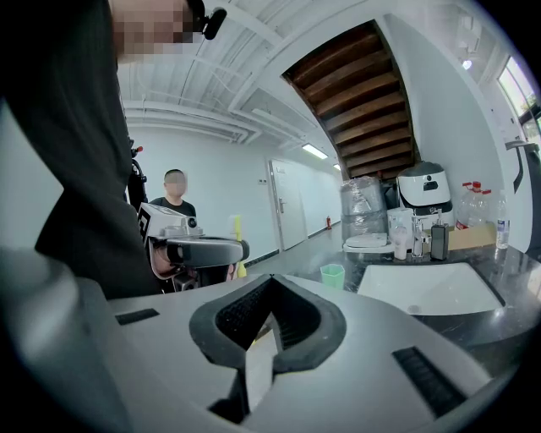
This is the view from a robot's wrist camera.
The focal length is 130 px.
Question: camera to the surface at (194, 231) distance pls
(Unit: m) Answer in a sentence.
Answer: Its depth is about 0.20m.

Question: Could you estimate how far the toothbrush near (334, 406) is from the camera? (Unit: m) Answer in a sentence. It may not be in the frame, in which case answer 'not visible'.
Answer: not visible

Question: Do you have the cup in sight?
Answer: Yes

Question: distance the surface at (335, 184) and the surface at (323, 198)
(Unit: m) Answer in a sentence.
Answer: I get 1.44m.

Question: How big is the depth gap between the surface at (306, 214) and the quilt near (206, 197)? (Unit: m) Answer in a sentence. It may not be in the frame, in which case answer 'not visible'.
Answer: not visible

